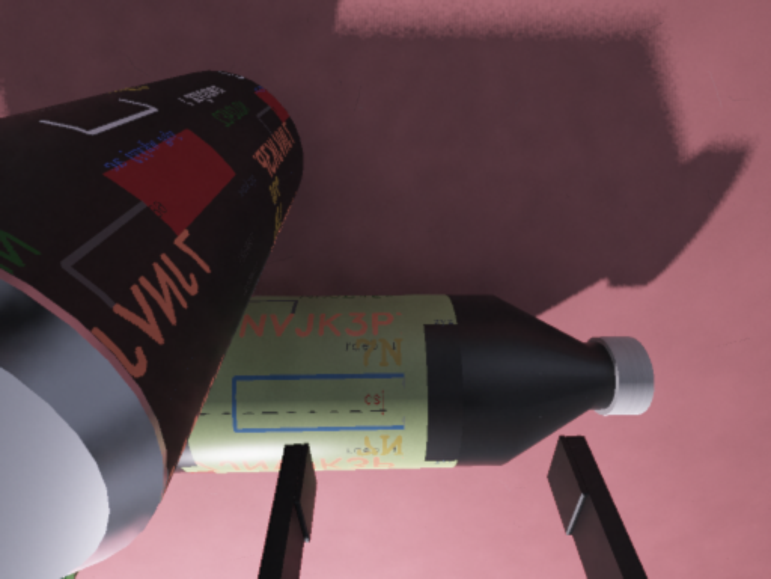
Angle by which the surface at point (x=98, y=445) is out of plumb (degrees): 45
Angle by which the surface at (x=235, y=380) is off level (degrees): 41
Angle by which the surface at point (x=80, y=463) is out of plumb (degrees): 90
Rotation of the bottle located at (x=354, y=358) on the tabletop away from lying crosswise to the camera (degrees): 1
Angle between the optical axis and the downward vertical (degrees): 30
